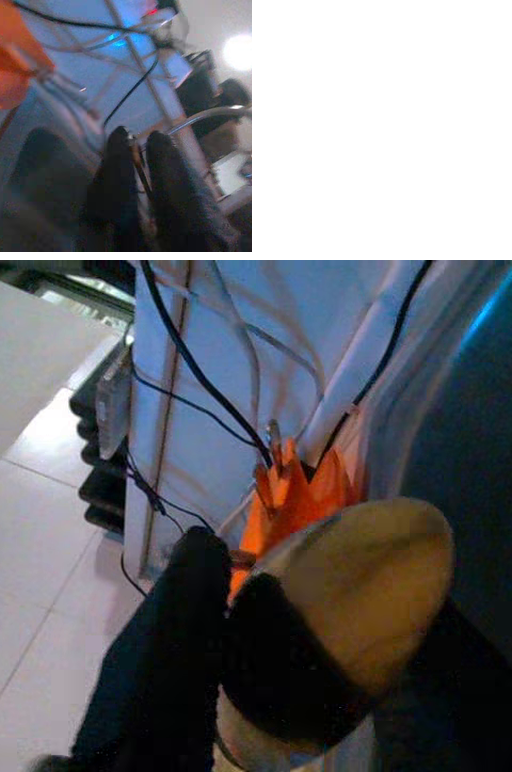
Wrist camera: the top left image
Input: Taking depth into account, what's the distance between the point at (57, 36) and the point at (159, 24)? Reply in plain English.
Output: Straight-line distance, the point at (57, 36) to the point at (159, 24): 20.2cm.
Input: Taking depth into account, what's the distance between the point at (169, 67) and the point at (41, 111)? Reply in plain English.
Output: Straight-line distance, the point at (169, 67) to the point at (41, 111): 27.1cm.
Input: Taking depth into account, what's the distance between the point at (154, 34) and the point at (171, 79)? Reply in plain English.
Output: Straight-line distance, the point at (154, 34) to the point at (171, 79): 9.9cm.
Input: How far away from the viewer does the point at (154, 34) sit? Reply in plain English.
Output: Relative to the camera, the point at (154, 34) sits at a depth of 43.6cm.
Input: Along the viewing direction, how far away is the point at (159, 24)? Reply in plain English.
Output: In camera coordinates, the point at (159, 24) has a depth of 42.1cm.
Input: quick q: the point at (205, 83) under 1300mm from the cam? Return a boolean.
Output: true
